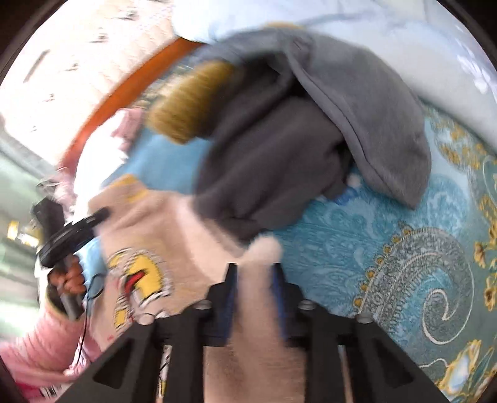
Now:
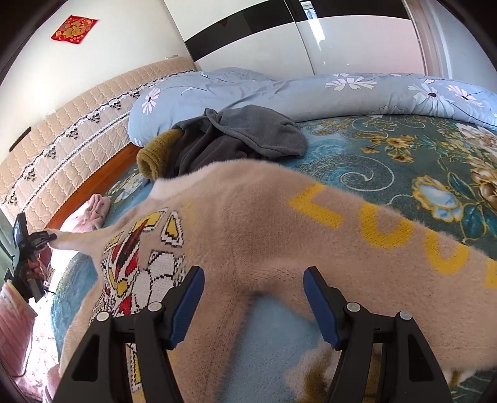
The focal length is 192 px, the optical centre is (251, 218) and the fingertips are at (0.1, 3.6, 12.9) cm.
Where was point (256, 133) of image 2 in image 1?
[368, 122]
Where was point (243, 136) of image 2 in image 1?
[346, 123]
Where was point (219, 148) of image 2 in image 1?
[292, 133]
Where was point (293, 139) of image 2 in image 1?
[419, 176]
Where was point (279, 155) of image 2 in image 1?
[384, 193]
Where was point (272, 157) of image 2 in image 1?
[373, 188]
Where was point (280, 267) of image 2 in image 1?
out of view
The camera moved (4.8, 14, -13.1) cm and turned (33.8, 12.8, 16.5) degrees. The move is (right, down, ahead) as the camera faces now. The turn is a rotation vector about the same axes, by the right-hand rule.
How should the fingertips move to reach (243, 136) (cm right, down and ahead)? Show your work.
Same point in image 1: (346, 123)
Lens distortion: noticeable, but triangulation still works here
Without the rotation = (346, 123) rotated by (-33.8, -12.8, -16.5) degrees = (279, 231)
Disparity in y = 231 − 136 = 95 px
Pixels from centre = 231 − 218 = 13 px
Depth = (focal length × move down − pixels from centre × move ahead) ÷ disparity = (192 × 14 − 13 × (-13.1)) ÷ 95 = (2688 − (-170.3)) ÷ 95 = 2858.3 ÷ 95 = 30.1 cm
Right of the camera ≈ -1.4 cm
Down from the camera ≈ -13.9 cm
From the fingertips = (right, down, depth) − fingertips = (-1.4, -13.9, 30.1) − (0.1, 3.6, 12.9) = (-1.5, -17.5, 17.2) cm
Is that point where the fingertips would close? no
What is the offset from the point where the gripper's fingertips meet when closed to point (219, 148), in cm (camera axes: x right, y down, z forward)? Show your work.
Same point in image 1: (292, 133)
Lens distortion: small
Without the rotation = (292, 133) rotated by (-33.8, -12.8, -16.5) degrees = (239, 250)
Disparity in y = 250 − 148 = 102 px
Pixels from centre = 250 − 218 = 32 px
Depth = (focal length × move down − pixels from centre × move ahead) ÷ disparity = (192 × 14 − 32 × (-13.1)) ÷ 102 = (2688 − (-419.2)) ÷ 102 = 3107.2 ÷ 102 = 30.5 cm
Right of the camera ≈ -5.5 cm
Down from the camera ≈ -11.9 cm
From the fingertips = (right, down, depth) − fingertips = (-5.5, -11.9, 30.5) − (0.1, 3.6, 12.9) = (-5.6, -15.5, 17.6) cm
Is that point where the fingertips would close? no
